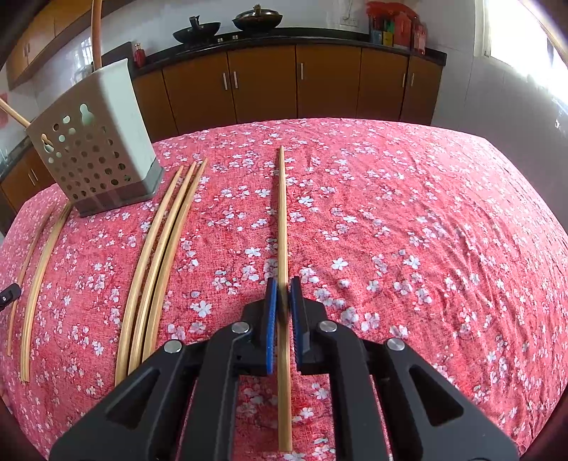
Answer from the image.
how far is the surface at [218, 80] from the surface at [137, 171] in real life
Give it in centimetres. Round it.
approximately 114 cm
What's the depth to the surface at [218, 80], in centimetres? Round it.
approximately 97 cm
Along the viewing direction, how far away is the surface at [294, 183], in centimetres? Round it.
approximately 20 cm
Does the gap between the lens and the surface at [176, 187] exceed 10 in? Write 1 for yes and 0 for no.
0
